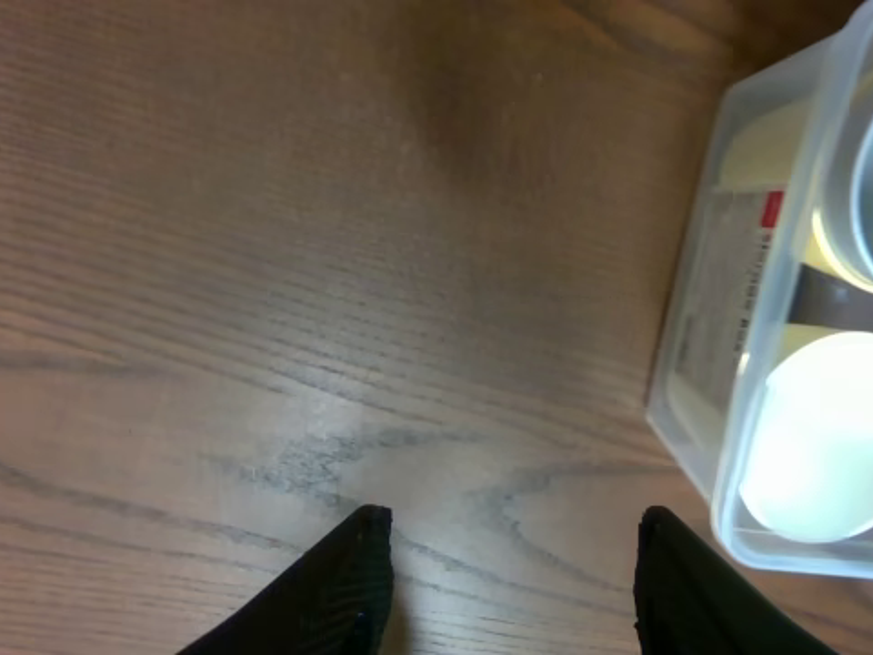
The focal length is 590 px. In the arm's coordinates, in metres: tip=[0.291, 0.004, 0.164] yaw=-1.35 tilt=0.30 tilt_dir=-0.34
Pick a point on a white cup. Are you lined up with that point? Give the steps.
White cup: pixel (846, 428)
Spot straight below the gripper: (438, 330)
Offset right in the image ≈ 0.137 m
Offset up in the image ≈ -0.020 m
Image right, in the arm's axes = (cos(yaw), sin(yaw)) = (cos(-1.35), sin(-1.35)) = (0.219, -0.976)
Image up, in the arm's axes = (-sin(yaw), cos(yaw)) = (0.976, 0.219)
Move = offset right · image right + offset up · image up = 0.137 · (0.219, -0.976) + (-0.020) · (0.976, 0.219) = (0.010, -0.138) m
Target = tip + move = (0.291, 0.004) + (0.010, -0.138) = (0.301, -0.134) m
Distance to move = √(0.010² + (-0.138)²) = 0.138 m
Lined up (within 0.02 m)? 0.138 ≥ 0.02, so no
